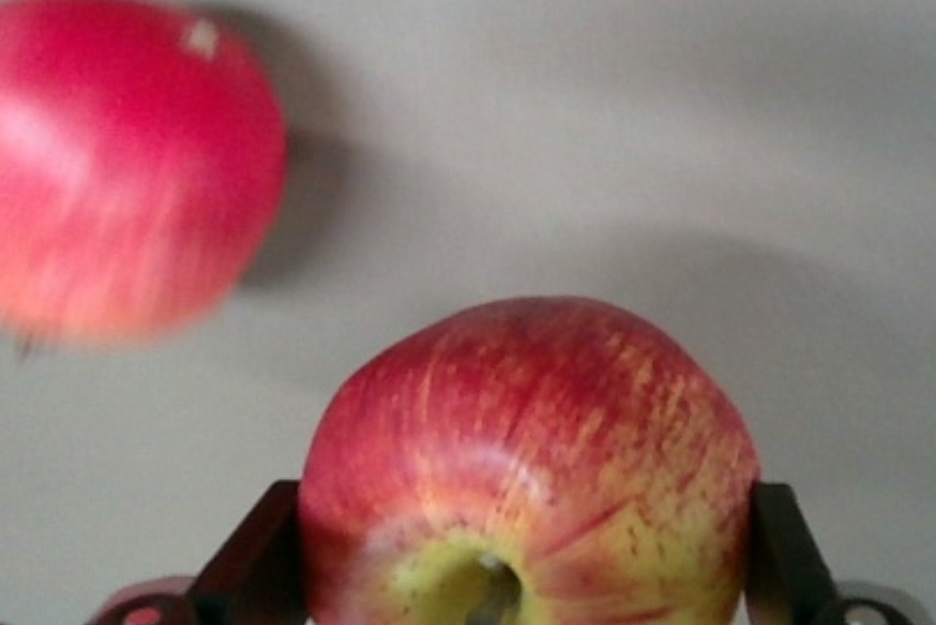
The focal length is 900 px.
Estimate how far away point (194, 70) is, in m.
0.183
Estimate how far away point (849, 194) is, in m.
0.227
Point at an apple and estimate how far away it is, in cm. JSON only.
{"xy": [529, 476], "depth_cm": 11.8}
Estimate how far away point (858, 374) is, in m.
0.240
